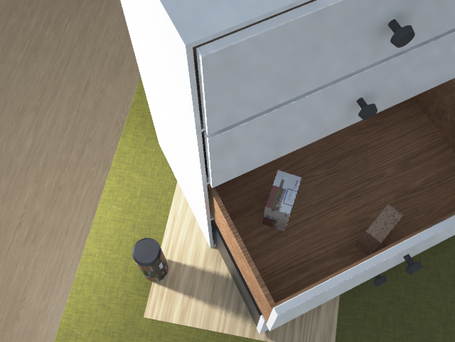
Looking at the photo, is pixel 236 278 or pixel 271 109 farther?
pixel 236 278

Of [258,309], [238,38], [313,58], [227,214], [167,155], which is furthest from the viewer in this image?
[167,155]

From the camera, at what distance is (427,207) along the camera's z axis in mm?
929

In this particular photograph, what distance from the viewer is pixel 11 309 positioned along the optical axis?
6.015ft

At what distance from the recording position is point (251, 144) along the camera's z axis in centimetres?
70.2

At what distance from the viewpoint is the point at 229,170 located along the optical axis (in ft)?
2.441

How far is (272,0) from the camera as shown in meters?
0.500

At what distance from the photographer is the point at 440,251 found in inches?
42.26

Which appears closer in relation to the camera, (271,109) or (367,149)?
(271,109)

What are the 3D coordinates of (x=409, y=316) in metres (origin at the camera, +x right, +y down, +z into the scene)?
(0.359, 0.287, 1.019)

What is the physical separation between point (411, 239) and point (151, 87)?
47.3cm

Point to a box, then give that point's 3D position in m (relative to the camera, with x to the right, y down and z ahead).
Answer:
[379,230], at (0.243, 0.095, 0.826)

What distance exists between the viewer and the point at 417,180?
3.120ft

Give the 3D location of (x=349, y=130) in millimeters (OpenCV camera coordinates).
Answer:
(235, -77, 996)

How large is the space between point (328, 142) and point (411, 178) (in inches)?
6.55

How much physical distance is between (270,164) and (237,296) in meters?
0.279

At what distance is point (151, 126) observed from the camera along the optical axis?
120.2 centimetres

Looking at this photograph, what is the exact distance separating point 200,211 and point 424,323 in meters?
0.493
